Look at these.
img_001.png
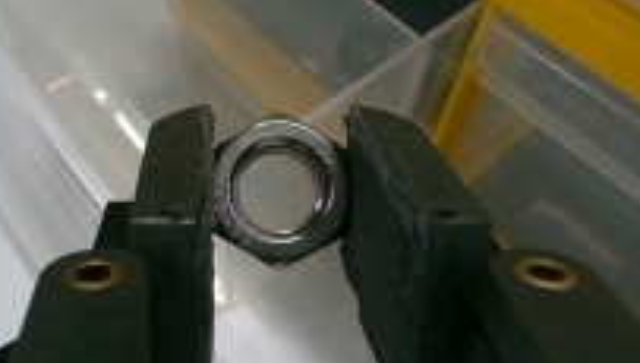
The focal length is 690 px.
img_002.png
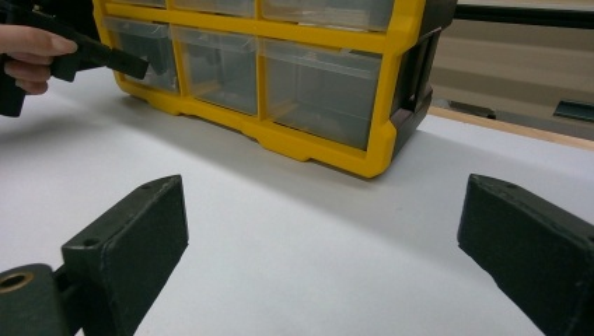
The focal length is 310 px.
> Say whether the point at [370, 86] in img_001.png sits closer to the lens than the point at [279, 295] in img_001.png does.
yes
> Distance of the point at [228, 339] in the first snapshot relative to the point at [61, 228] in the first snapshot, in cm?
7.3
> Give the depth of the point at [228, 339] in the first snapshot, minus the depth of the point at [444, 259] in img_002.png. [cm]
3.0
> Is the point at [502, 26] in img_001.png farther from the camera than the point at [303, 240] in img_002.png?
no
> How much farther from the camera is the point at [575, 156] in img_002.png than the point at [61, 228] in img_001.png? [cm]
7.8
